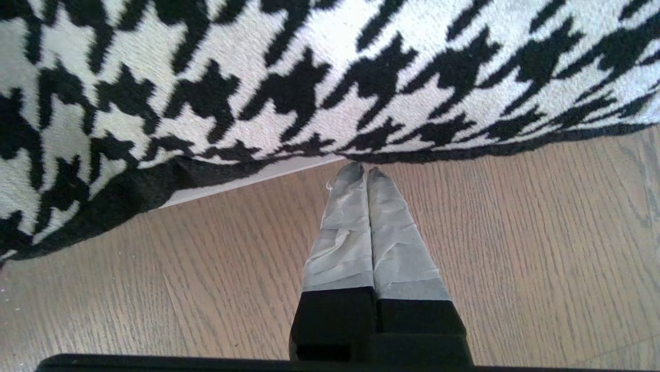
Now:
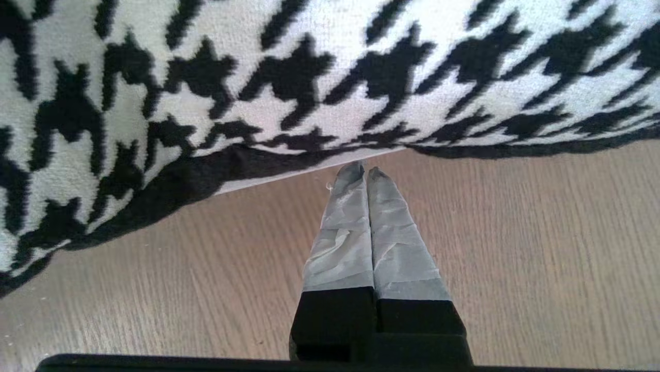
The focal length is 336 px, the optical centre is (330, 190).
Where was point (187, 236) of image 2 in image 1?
[160, 243]
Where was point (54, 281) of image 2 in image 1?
[28, 291]
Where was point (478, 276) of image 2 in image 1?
[446, 274]
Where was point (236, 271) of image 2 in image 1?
[210, 276]
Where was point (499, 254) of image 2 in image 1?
[466, 252]
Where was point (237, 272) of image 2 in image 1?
[211, 276]
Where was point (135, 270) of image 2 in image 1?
[109, 278]
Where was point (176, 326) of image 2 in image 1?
[151, 332]
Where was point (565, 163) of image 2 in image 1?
[527, 162]
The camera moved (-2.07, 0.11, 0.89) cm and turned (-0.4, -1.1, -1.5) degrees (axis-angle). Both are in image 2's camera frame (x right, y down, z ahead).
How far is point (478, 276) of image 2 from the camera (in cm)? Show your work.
In image 1: (446, 274)
Lens distortion: small
Without the rotation = (446, 274) rotated by (0.4, 1.1, 1.5) degrees = (451, 275)
Shift in x = 451 − 478 = -27 px
Pixels from centre = 451 − 330 = 121 px
Depth = (focal length × move right − pixels from centre × move ahead) / shift = (336 × (-2.07) − 121 × 0.89) / (-27) = (-695.52 − 107.69) / (-27) = -803.21 / (-27) = 29.7 cm
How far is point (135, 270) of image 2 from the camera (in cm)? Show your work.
In image 1: (109, 278)
Lens distortion: small
Without the rotation = (109, 278) rotated by (0.4, 1.1, 1.5) degrees = (116, 269)
Shift in x = 116 − 135 = -19 px
Pixels from centre = 116 − 330 = -214 px
Depth = (focal length × move right − pixels from centre × move ahead) / shift = (336 × (-2.07) − (-214) × 0.89) / (-19) = (-695.52 − (-190.46)) / (-19) = -505.06 / (-19) = 26.6 cm
